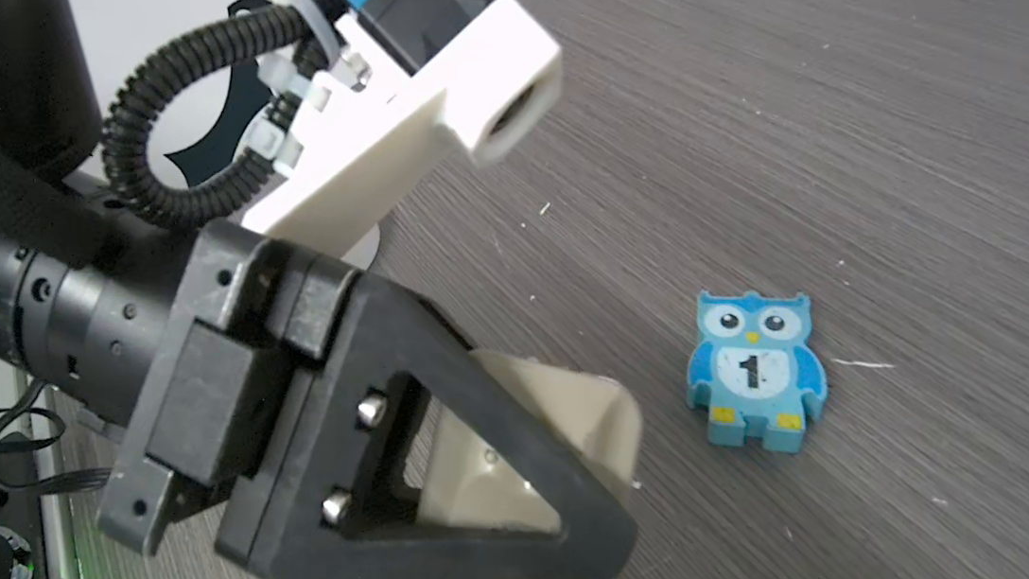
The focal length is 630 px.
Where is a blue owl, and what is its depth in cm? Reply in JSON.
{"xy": [756, 369], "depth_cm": 28.3}
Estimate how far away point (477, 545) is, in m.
0.139
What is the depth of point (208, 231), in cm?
12.6
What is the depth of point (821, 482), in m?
0.265
